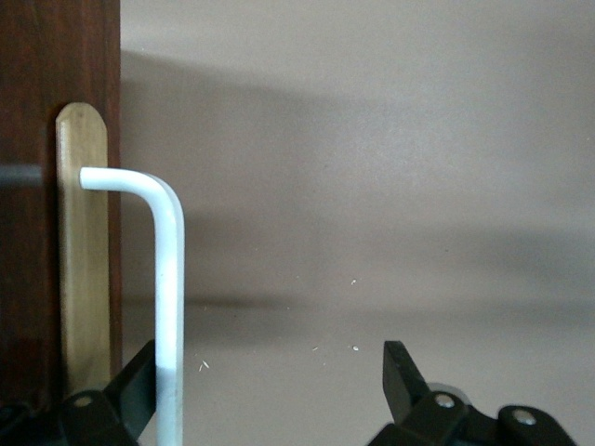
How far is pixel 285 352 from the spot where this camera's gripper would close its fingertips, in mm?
128

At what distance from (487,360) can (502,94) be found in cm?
21.0

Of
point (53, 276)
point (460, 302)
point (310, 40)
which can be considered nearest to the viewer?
point (53, 276)

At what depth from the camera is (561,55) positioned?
0.265 metres

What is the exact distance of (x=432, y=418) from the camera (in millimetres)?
99

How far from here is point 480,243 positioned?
280 millimetres

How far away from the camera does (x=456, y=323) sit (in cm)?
28.8

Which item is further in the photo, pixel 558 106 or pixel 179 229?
pixel 558 106

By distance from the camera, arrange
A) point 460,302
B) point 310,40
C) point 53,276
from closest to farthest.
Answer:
1. point 53,276
2. point 310,40
3. point 460,302

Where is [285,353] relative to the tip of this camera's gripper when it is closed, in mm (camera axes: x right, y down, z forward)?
(-1, 39, 123)

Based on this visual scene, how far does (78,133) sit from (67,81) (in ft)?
0.061

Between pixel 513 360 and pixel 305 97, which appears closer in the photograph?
pixel 305 97

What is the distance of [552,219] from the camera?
27.9 cm

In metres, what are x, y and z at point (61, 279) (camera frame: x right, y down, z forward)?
(-0.083, 0.018, 0.124)

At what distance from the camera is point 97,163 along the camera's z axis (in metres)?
0.130

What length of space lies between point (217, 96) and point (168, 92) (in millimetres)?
35

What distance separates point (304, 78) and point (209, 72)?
0.226 ft

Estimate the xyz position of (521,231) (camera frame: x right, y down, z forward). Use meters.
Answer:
(0.173, 0.004, 0.280)

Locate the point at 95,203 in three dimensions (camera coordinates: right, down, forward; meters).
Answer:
(-0.075, -0.009, 0.130)

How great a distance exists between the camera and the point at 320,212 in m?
0.274

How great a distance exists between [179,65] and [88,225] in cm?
17.5

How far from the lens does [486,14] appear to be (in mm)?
260

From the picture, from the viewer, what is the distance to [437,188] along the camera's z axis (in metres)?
0.274

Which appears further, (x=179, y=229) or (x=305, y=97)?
(x=305, y=97)

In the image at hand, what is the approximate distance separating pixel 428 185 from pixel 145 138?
0.214 m

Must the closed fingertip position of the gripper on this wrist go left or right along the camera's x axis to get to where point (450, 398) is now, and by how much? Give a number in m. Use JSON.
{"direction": "right", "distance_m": 0.055}

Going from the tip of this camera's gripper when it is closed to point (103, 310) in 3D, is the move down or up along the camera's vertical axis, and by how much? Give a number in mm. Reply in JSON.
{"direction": "up", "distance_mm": 31}
